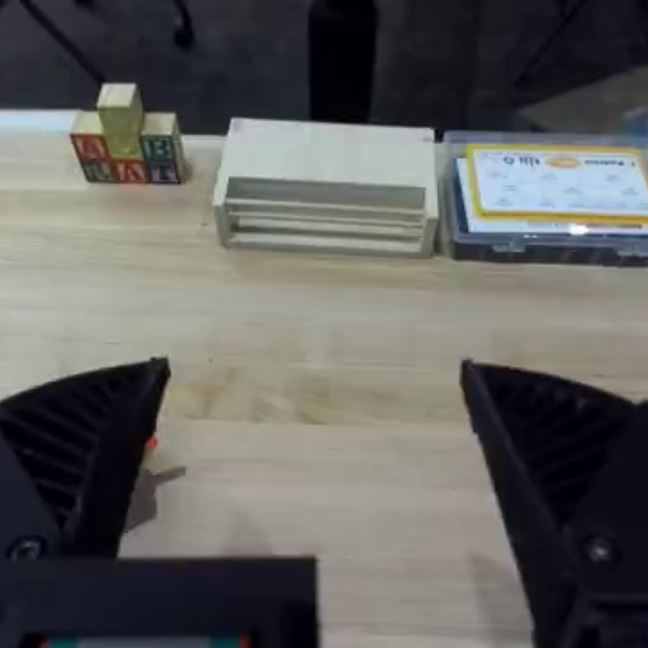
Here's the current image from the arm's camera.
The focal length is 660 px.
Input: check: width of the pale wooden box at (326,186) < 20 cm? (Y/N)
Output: Y.
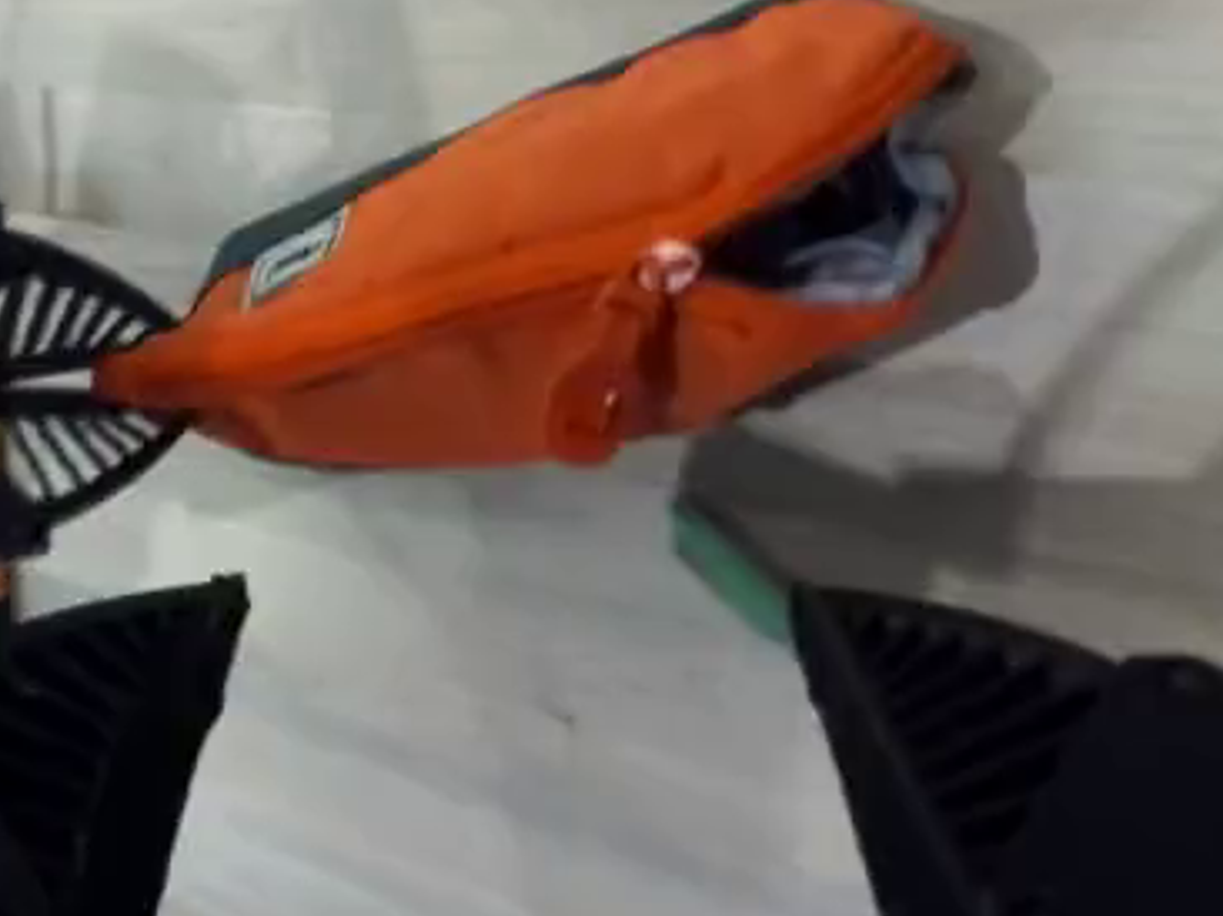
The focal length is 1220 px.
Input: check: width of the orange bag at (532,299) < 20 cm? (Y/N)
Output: Y.
